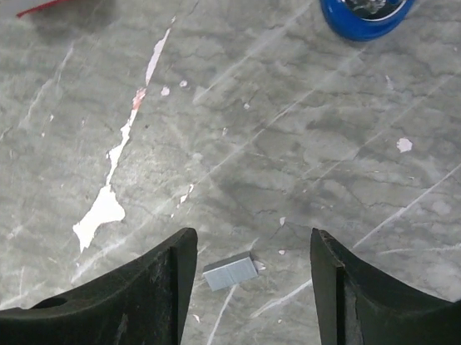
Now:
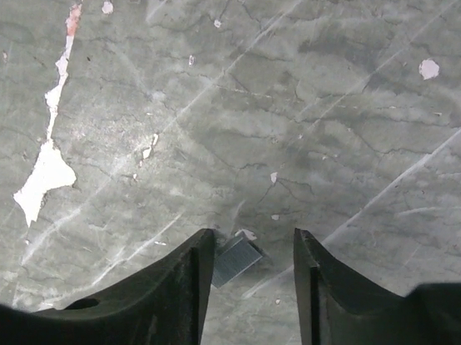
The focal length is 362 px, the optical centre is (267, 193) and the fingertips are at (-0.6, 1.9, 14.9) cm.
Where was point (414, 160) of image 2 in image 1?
[393, 212]
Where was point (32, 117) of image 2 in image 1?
[96, 167]
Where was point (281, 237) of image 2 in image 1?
[285, 268]
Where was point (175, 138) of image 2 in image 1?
[207, 188]
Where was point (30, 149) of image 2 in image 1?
[91, 191]
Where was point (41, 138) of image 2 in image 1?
[101, 183]
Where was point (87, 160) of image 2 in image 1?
[136, 201]
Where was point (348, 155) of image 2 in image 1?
[341, 206]
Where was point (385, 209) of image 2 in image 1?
[369, 248]
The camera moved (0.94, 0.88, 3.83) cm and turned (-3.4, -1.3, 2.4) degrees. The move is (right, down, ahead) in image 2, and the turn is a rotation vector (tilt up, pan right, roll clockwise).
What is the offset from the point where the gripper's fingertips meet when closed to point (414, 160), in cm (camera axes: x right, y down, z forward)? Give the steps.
Same point in image 1: (393, 212)
Lens distortion: small
With the camera's turn undone = (393, 212) rotated by (3.4, 1.3, -2.4) degrees = (402, 185)
Disparity in y = 185 − 160 = 25 px
Pixels from centre = 185 − 193 = -8 px
Depth = (focal length × move down − pixels from centre × move ahead) / disparity = (362 × 0.88 − (-8) × 3.83) / 25 = (318.56 − (-30.64)) / 25 = 349.2 / 25 = 14.0 cm
Right of the camera = (x − centre x) × depth / focal length = (414 − 267) × 14.0 / 362 = 5.7 cm
Down from the camera = (y − centre y) × depth / focal length = (160 − 193) × 14.0 / 362 = -1.3 cm
From the fingertips = (right, down, depth) − fingertips = (5.7, -1.3, 14.0) − (-0.6, 1.9, 14.9) = (6.3, -3.2, -0.9) cm
Is that point where the fingertips would close? no
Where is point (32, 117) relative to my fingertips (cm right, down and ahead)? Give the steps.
Same point in image 1: (96, 167)
Lens distortion: small
With the camera's turn undone = (96, 167) rotated by (3.4, 1.3, -2.4) degrees = (104, 153)
Disparity in x = 104 − 32 = 72 px
Pixels from centre = 104 − 267 = -163 px
Depth = (focal length × move right − pixels from centre × move ahead) / disparity = (362 × 0.94 − (-163) × 3.83) / 72 = (340.28 − (-624.29)) / 72 = 964.57 / 72 = 13.4 cm
Right of the camera = (x − centre x) × depth / focal length = (32 − 267) × 13.4 / 362 = -8.7 cm
Down from the camera = (y − centre y) × depth / focal length = (117 − 193) × 13.4 / 362 = -2.8 cm
From the fingertips = (right, down, depth) − fingertips = (-8.7, -2.8, 13.4) − (-0.6, 1.9, 14.9) = (-8.1, -4.7, -1.5) cm
Is that point where the fingertips would close? no
